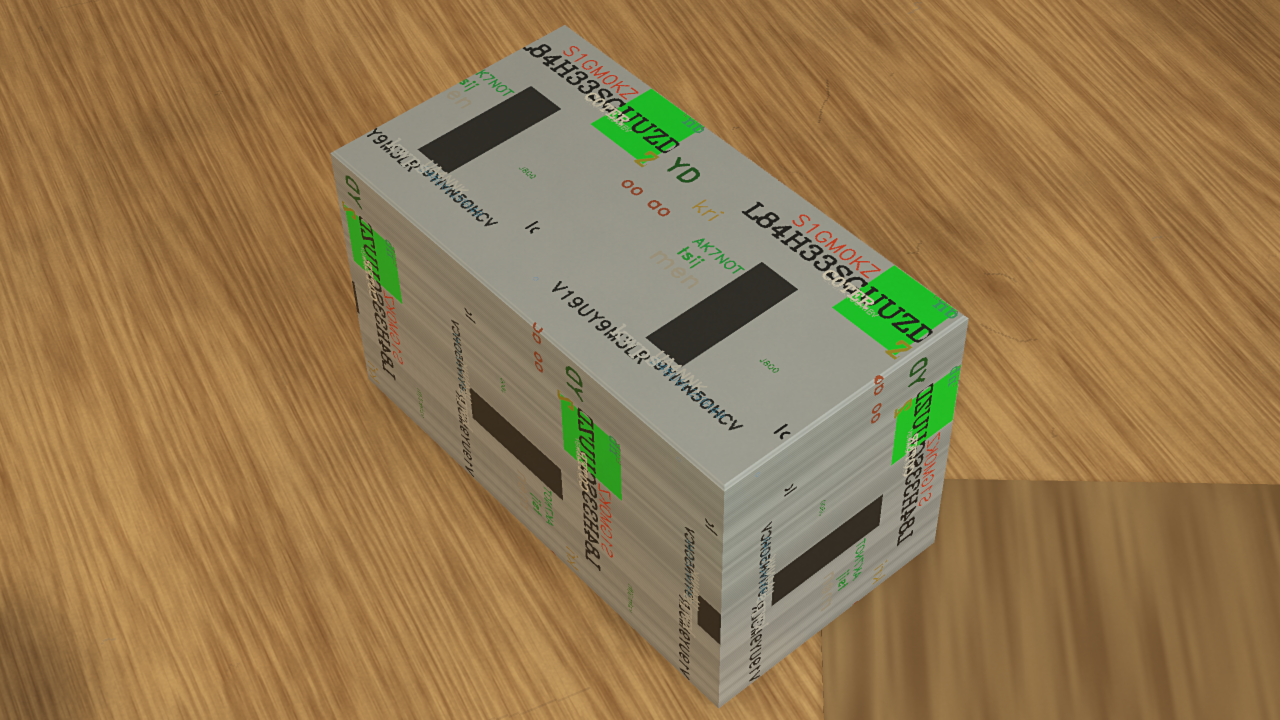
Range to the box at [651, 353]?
From the lens, the box at [651, 353] is about 397 millimeters away.

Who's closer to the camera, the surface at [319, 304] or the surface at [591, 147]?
Checking the surface at [319, 304] against the surface at [591, 147], the one with less depth is the surface at [591, 147].

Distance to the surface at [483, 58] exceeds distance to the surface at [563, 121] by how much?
The offset in depth of the surface at [483, 58] relative to the surface at [563, 121] is 134 millimeters.

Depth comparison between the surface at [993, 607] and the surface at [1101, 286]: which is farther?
Checking the surface at [993, 607] against the surface at [1101, 286], the farther from the camera turns out to be the surface at [1101, 286].

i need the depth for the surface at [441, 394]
The camera's distance to the surface at [441, 394] comes out to 460 millimeters.

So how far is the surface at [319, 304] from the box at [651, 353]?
Going straight from the surface at [319, 304] to the box at [651, 353] covers 143 millimeters.

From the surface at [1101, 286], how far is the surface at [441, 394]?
A straight line from the surface at [1101, 286] to the surface at [441, 394] would be 173 millimeters long.

